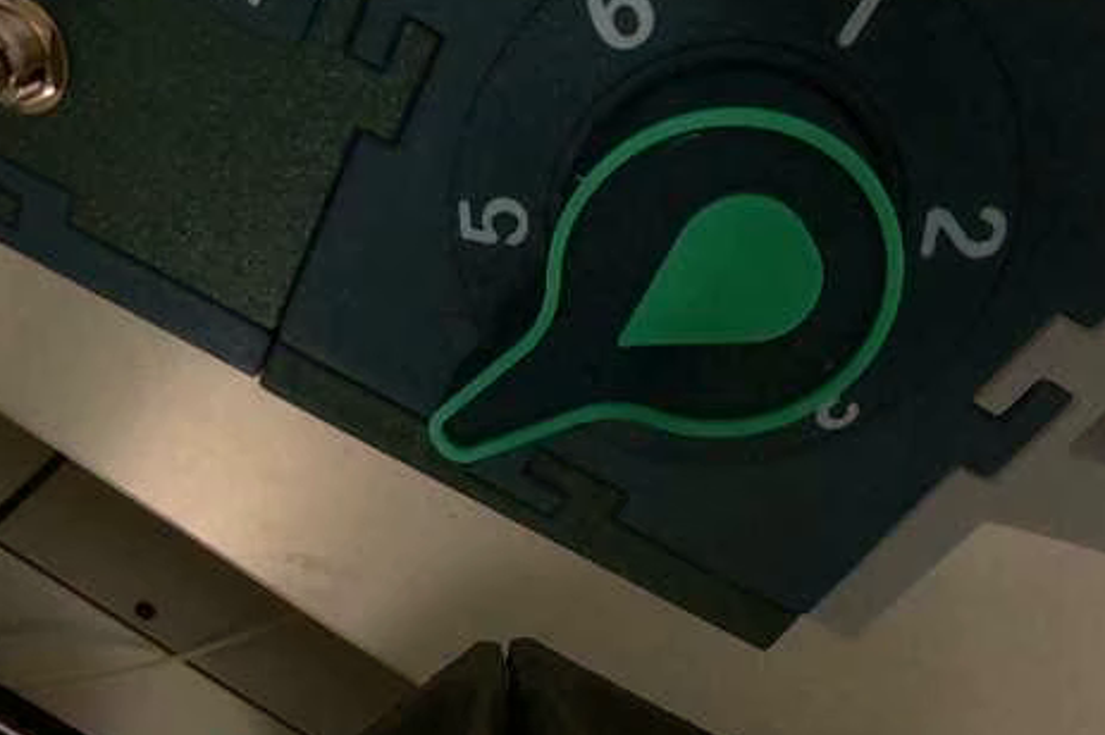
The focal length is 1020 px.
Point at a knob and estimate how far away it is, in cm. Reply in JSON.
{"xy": [690, 289], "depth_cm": 12.2}
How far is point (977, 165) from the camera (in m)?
0.126
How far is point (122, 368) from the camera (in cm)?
28.1
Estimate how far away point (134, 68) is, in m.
0.143
